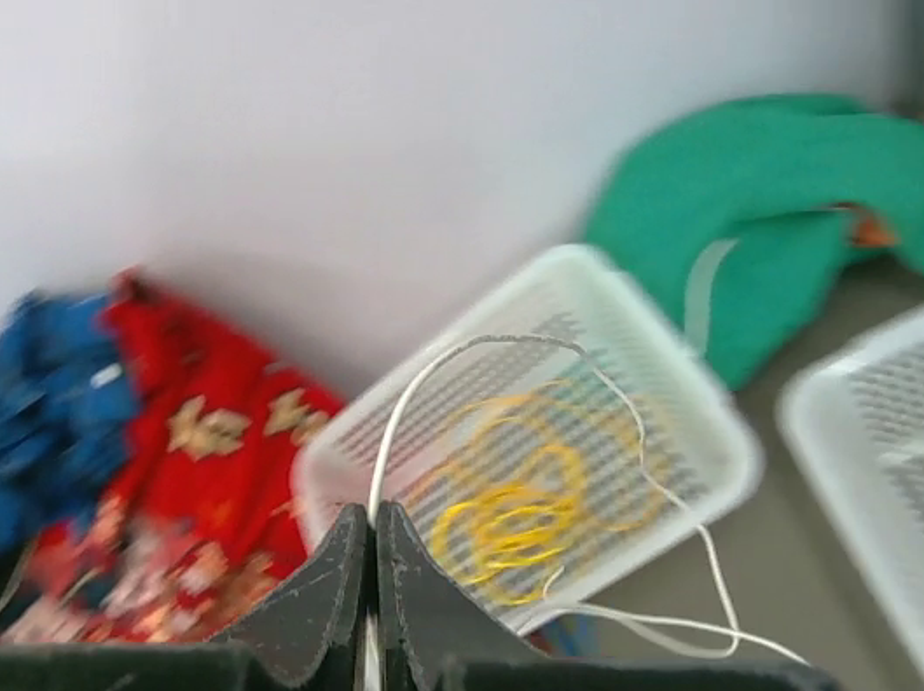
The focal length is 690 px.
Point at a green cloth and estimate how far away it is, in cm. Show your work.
Pixel: (753, 173)
Endpoints: (724, 103), (824, 297)
Size in pixels = √((824 - 724)² + (297 - 103)²) = 218 px
Actual size ≈ 17.2 cm
Distance from the camera = focal length · actual size / size in pixels = 690 · 17.2 / 218 = 54.4 cm
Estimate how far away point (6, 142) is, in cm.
54.4
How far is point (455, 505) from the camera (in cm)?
67.7
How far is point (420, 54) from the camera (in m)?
0.535
